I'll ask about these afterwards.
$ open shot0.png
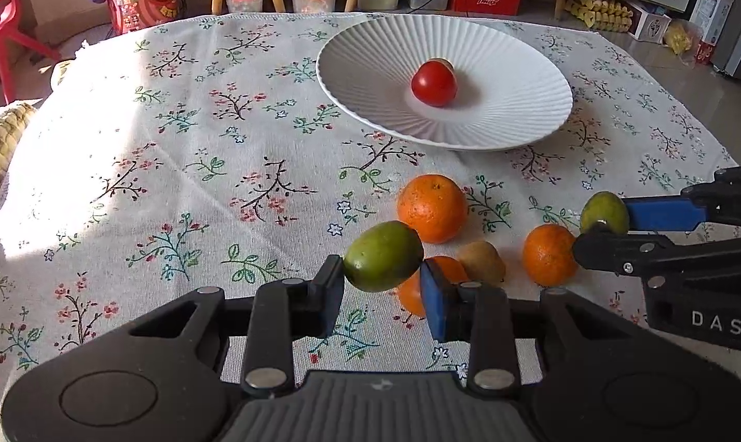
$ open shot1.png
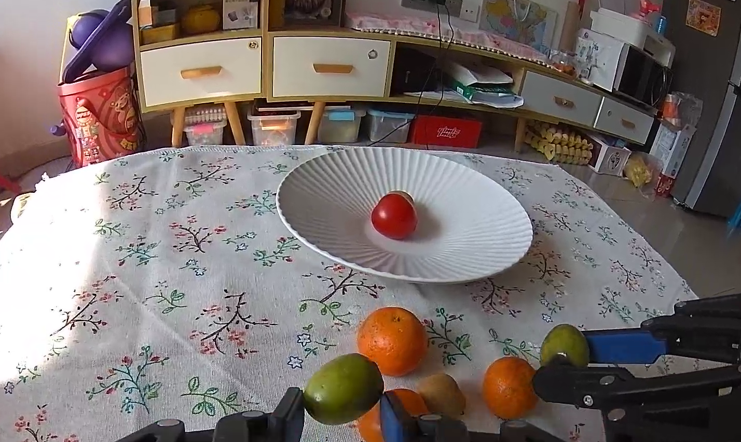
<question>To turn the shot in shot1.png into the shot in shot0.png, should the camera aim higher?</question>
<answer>No</answer>
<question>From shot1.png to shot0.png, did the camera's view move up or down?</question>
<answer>Down</answer>
